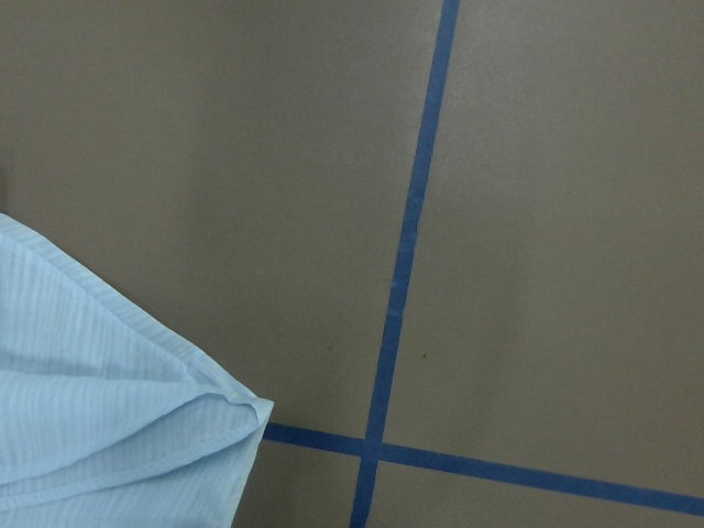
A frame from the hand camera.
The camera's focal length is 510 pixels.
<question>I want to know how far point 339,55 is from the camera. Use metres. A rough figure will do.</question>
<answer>It's 0.31 metres away.</answer>
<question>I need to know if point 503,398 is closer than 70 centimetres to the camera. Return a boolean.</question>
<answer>true</answer>
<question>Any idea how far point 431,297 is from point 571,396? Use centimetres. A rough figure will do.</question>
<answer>About 10 centimetres, straight-line.</answer>
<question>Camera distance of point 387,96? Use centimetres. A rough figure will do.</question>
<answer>I'd estimate 31 centimetres.</answer>
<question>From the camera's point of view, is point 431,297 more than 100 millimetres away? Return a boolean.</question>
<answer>true</answer>
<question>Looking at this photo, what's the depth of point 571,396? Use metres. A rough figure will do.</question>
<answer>Maybe 0.29 metres.</answer>
